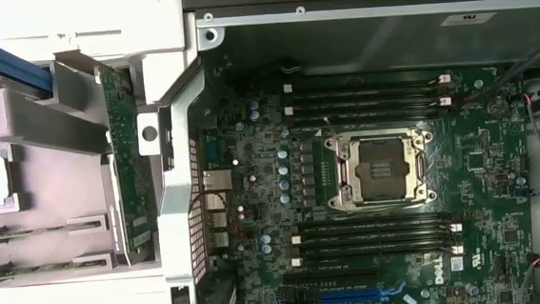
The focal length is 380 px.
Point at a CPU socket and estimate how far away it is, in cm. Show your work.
Position in the image: (381, 168)
Opposite edges: (337, 172), (425, 166)
Apparent size = sqrt((425 - 337)^2 + (172 - 166)^2) = 88 px
Actual size: about 8.4 cm
Distance from the camera = focal length * actual size / apparent size = 380 * 8.4 / 88 = 36.3 cm
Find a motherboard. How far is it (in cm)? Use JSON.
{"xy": [370, 192], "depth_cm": 35.1}
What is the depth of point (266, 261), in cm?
35.5
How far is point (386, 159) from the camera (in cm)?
35.1
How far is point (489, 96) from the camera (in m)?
0.350
